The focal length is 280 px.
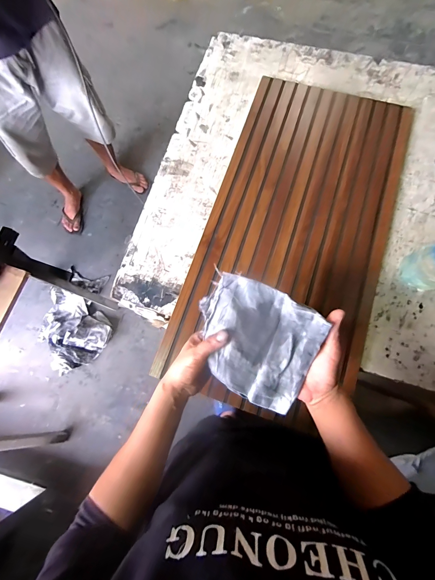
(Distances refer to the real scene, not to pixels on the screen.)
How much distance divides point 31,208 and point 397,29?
2657 mm

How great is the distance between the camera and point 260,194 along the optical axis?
0.620 m

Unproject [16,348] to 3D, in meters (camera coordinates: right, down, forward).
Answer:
(-1.031, 0.300, 1.416)

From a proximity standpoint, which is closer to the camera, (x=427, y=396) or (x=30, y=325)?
(x=427, y=396)

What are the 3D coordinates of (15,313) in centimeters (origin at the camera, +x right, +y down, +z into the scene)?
(-101.1, 11.9, 138.3)

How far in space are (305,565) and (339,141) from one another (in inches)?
29.06

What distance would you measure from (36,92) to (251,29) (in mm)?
1827

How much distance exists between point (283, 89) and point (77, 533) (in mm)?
923

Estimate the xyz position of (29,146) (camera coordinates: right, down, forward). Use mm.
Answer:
(-745, -570, 1095)

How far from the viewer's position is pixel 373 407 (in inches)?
57.05

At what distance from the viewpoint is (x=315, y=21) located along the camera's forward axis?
2035 mm

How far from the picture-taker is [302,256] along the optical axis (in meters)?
0.577

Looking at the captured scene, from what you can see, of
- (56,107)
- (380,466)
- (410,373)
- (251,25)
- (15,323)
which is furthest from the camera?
(251,25)

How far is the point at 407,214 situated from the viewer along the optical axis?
0.607 metres

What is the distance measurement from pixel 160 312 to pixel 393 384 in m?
1.366

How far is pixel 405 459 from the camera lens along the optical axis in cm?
121.1

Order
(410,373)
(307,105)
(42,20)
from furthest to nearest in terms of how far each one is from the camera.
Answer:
(42,20) > (307,105) > (410,373)

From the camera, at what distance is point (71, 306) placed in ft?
4.734

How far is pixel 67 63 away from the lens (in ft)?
3.113

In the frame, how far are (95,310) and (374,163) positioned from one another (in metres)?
1.349

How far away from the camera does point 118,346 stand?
55.64 inches

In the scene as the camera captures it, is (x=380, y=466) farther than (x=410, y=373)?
No
